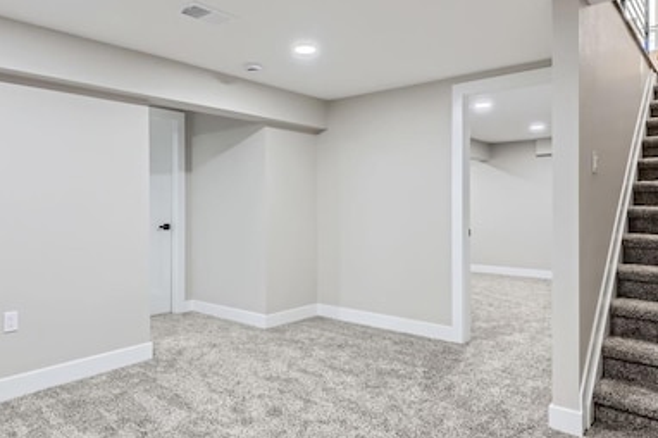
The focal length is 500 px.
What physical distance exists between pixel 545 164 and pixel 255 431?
6.88 m

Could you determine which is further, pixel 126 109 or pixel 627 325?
pixel 126 109

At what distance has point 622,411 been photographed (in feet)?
8.50

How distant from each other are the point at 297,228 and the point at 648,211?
293 centimetres

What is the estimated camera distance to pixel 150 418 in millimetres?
2710

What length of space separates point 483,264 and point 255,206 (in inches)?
205

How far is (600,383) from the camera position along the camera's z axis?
2.75 metres

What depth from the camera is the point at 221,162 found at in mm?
5029

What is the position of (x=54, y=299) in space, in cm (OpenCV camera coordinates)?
(-178, 52, 320)

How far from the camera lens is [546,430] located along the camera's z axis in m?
2.59

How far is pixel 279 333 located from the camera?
447cm

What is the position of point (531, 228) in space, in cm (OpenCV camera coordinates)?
(322, 15, 810)

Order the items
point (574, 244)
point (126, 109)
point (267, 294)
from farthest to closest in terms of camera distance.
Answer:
point (267, 294)
point (126, 109)
point (574, 244)

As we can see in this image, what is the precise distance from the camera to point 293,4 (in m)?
2.67

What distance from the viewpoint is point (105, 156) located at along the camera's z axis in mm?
3469

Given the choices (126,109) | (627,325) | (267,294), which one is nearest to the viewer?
(627,325)

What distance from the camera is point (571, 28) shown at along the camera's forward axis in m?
2.54

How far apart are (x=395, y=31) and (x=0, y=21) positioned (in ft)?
7.54

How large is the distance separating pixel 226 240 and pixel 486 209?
204 inches

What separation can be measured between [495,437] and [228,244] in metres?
3.18

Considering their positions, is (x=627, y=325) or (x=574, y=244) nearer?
(x=574, y=244)

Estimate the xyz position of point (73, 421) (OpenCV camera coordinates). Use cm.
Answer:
(-137, 108, 266)
